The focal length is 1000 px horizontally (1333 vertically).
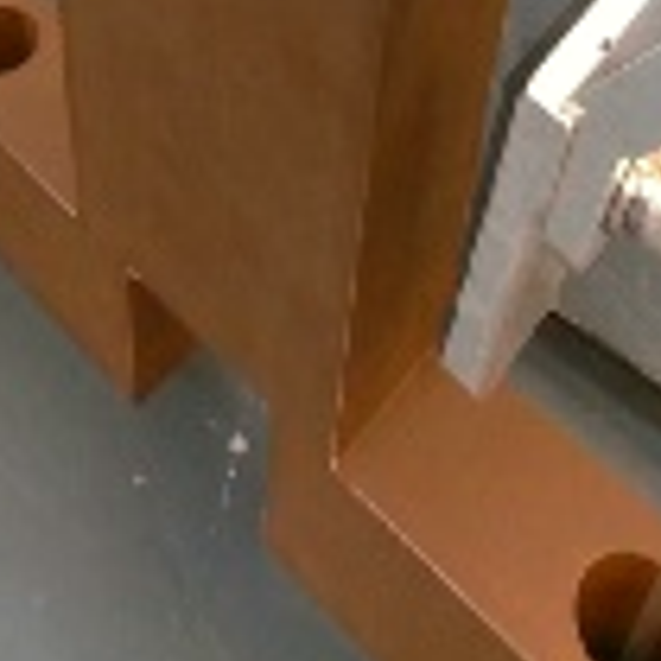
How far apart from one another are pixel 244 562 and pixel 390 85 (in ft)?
0.283

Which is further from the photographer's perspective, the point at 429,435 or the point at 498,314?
the point at 429,435

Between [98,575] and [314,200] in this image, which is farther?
[98,575]

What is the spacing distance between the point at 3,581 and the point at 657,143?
124 mm

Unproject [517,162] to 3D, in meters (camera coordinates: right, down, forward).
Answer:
(0.021, -0.015, 0.119)

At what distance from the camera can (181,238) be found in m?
0.158

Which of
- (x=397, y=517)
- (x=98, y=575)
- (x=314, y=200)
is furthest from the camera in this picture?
(x=98, y=575)

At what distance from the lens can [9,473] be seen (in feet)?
0.610

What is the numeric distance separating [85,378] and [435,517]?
0.081m

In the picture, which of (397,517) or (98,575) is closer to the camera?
(397,517)

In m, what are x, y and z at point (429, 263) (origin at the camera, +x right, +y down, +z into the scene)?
(0.014, -0.008, 0.153)

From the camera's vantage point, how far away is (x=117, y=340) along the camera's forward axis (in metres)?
0.190

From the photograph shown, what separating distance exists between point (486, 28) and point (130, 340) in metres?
0.085

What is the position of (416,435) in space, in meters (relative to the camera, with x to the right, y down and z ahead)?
(0.013, 0.012, 0.161)

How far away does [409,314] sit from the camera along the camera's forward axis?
155 mm

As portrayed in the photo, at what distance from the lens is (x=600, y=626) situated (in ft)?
0.548

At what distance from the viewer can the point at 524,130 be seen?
0.116m

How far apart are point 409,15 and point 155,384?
10.2cm

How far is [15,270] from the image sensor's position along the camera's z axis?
208 millimetres

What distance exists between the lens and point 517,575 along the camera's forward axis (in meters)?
0.150

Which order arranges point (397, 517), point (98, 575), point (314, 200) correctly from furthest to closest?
1. point (98, 575)
2. point (397, 517)
3. point (314, 200)

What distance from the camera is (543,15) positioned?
0.210 metres

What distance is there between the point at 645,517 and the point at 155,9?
0.302 feet
